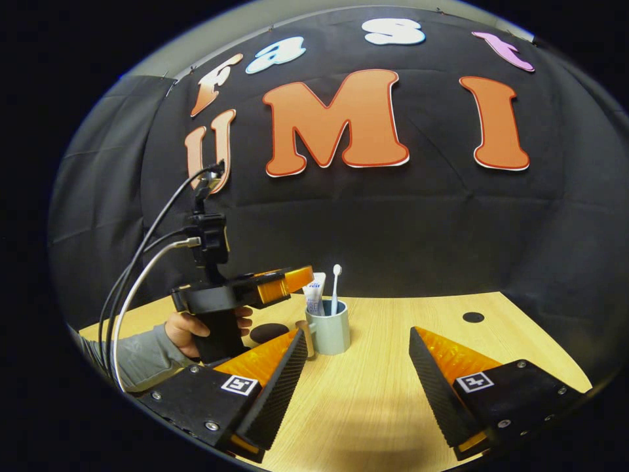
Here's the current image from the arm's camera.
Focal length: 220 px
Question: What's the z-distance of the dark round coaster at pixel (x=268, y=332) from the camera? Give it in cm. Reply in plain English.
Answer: The camera is separated from the dark round coaster at pixel (x=268, y=332) by 41.5 centimeters.

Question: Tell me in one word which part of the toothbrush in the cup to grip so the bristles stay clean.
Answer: Handle

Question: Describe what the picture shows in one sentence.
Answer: A fisheye view shows a wooden table with a cup holding a toothbrush and a toothpaste tube, a person's hand holding a black and orange gripper device on the left, two orange-tipped gripper fingers in front, and a black cloth backdrop with letters spelling "Fast UMI".

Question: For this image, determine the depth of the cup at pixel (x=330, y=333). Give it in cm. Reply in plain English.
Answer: The cup at pixel (x=330, y=333) sits 31.6 centimeters from the camera.

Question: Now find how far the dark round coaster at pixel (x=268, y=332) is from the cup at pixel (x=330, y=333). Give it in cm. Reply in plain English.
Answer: The estimated distance from the dark round coaster at pixel (x=268, y=332) to the cup at pixel (x=330, y=333) is 17.3 centimeters.

